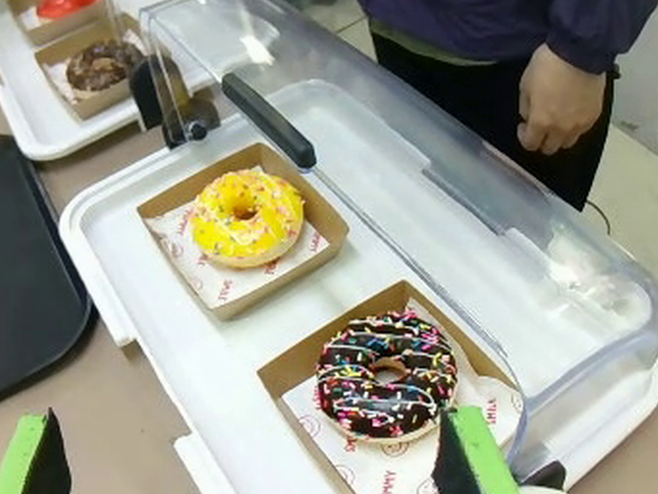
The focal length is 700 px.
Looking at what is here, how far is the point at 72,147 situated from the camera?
2.210ft

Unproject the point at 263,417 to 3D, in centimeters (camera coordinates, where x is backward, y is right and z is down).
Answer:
(-47.8, -4.5, 12.0)

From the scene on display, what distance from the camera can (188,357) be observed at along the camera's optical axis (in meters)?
0.52

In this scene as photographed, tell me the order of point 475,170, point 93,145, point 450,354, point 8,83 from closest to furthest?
point 475,170 → point 450,354 → point 93,145 → point 8,83

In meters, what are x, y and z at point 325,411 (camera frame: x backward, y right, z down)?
(-0.453, -0.002, 0.109)

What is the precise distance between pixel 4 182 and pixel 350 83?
1.373 ft

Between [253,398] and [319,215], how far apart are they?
0.16 m

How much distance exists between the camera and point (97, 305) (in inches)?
22.22

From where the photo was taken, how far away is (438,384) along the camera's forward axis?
0.44m

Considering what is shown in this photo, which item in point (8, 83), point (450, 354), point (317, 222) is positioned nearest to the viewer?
point (450, 354)

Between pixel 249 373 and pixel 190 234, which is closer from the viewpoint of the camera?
pixel 249 373

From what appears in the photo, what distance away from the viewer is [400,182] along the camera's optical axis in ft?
1.34

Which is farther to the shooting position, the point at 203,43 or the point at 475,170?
the point at 203,43

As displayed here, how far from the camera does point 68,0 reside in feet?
2.85

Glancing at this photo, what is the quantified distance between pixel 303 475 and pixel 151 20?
35.1 centimetres

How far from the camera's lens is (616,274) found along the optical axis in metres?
0.35

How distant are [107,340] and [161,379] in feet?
0.27

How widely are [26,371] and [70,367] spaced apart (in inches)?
1.53

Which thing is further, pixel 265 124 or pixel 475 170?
pixel 475 170

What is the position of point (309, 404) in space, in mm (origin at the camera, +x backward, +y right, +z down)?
(-478, -13, 109)

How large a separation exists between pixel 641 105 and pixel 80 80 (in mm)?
1657

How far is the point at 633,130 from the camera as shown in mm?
1798

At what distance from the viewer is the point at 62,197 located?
65.8 centimetres
